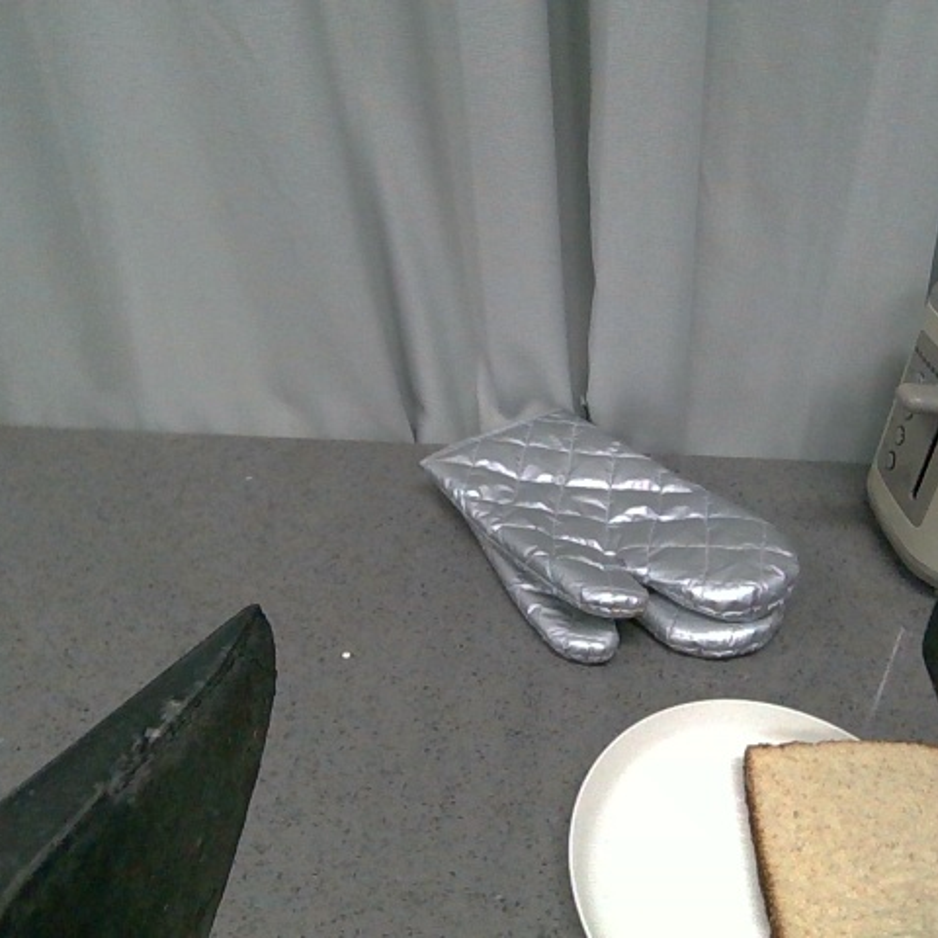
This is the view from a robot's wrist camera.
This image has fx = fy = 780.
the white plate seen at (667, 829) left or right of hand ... right
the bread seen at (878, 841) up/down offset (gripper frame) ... down 26.8 centimeters
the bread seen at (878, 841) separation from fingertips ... 35.0 centimeters
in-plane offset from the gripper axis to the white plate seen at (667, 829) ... right 6.6 centimeters; down 28.1 centimeters
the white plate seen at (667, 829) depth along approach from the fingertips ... 17.2 centimeters
